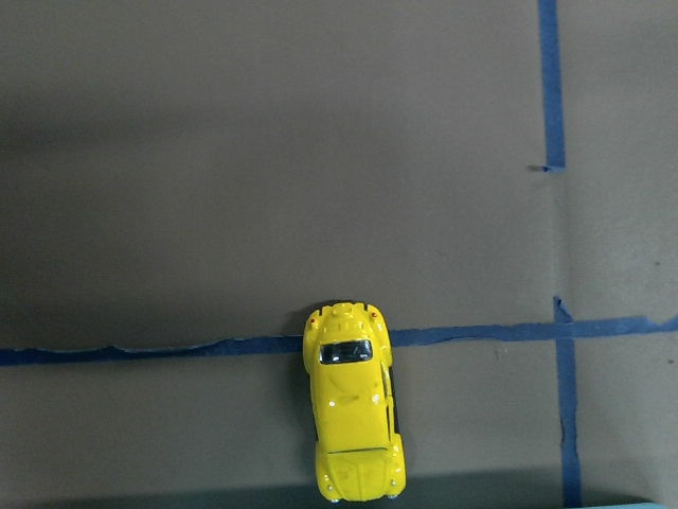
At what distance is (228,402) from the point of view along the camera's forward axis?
0.277 m

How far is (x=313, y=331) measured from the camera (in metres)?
0.251

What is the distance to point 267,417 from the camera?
276mm

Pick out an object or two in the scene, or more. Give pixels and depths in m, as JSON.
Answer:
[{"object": "car", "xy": [352, 426], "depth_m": 0.237}]

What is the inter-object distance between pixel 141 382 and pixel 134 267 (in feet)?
0.214

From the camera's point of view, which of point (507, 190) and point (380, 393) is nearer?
point (380, 393)

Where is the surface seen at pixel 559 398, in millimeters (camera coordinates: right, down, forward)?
(121, 80, 270)

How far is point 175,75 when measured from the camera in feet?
0.877

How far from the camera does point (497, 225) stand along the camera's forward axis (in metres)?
0.266

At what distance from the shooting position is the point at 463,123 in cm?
26.3

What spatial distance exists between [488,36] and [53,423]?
0.325m

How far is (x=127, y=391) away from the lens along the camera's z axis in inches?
10.96

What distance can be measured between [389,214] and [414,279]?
3.8 cm

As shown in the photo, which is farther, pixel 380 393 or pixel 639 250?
pixel 639 250

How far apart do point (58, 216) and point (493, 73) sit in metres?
0.251

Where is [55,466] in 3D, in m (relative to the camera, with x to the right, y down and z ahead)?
(-0.165, 0.123, 0.282)

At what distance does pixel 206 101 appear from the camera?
0.267 metres
